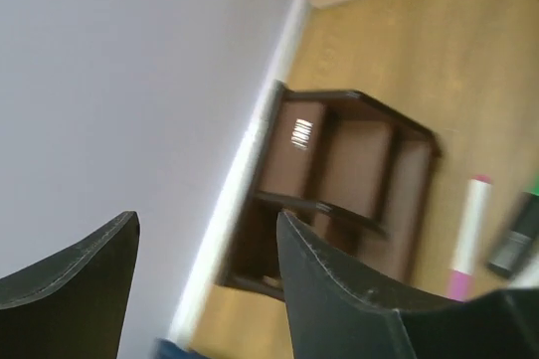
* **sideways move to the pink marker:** 221 mm to the right
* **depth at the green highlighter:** 322 mm
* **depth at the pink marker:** 346 mm
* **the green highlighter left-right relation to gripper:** right
